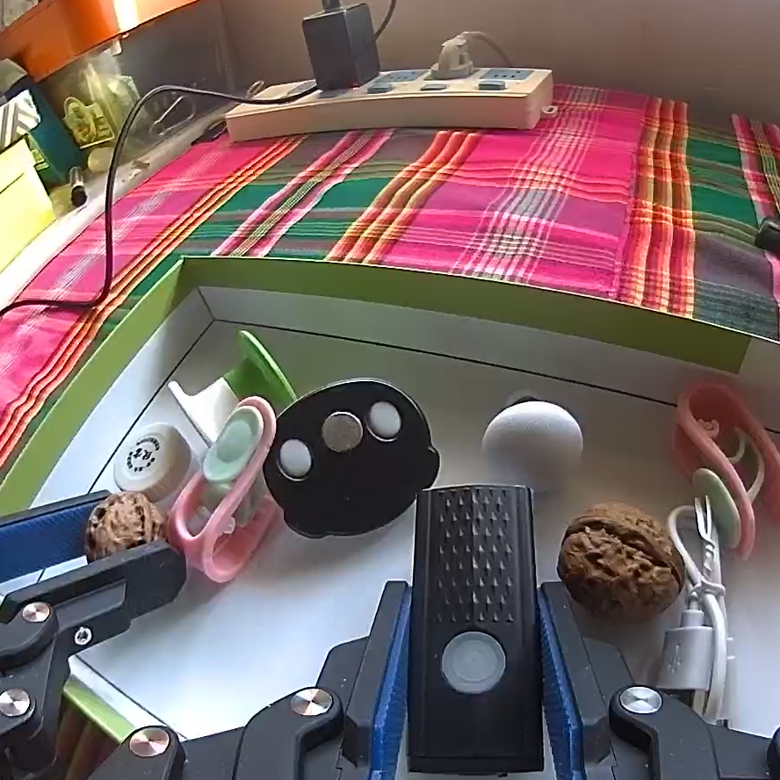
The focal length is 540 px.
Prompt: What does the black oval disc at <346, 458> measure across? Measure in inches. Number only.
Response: 1.8

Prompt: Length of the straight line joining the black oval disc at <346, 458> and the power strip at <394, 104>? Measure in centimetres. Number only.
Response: 29.4

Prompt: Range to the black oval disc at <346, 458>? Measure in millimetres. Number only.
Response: 134

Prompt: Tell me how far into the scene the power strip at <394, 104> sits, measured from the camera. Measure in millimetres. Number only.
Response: 303

